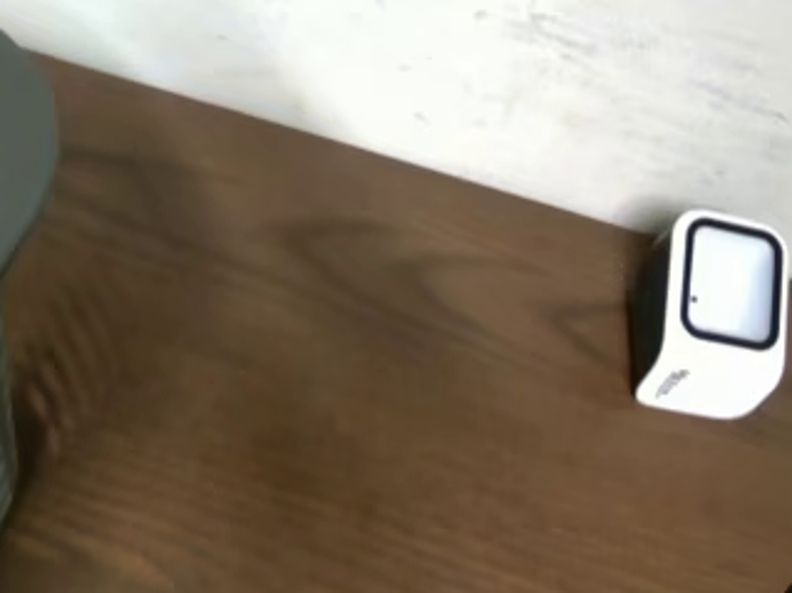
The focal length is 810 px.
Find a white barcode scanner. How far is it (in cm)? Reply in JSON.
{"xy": [711, 279], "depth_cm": 53.6}
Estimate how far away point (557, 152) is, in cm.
60.1
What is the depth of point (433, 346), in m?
0.558
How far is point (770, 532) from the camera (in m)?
0.542
